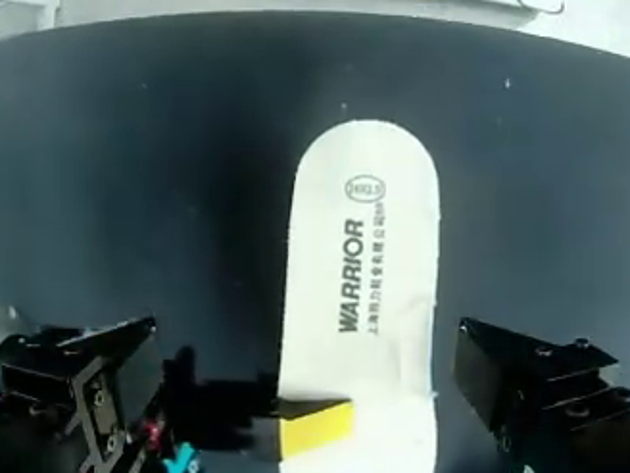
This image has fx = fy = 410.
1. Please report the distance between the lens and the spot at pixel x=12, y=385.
6.3 cm
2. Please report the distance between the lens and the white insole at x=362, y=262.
17.7 cm
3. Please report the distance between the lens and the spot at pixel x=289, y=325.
18.0 cm
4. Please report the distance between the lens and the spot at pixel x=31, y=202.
39.6 cm
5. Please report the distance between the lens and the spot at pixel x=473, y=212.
29.3 cm
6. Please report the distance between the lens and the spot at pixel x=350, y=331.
18.1 cm
